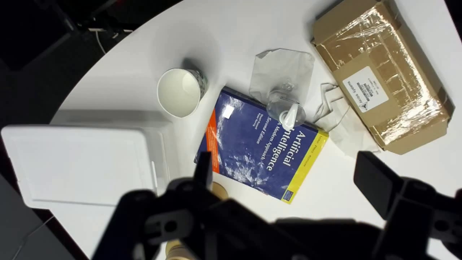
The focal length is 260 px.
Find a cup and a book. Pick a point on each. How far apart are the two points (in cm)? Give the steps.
Cup: at (183, 83), depth: about 60.0 cm
Book: at (264, 154), depth: about 57.4 cm
Offset in the image plane: about 24.0 cm
Depth offset = 60.0 - 57.4 = 2.6 cm
Total distance = sqrt(offset in the image plane^2 + depth offset^2) = sqrt(24.0^2 + 2.6^2) = 24.1 cm
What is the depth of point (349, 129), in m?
0.552
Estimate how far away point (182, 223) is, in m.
0.115
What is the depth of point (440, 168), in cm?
58.5
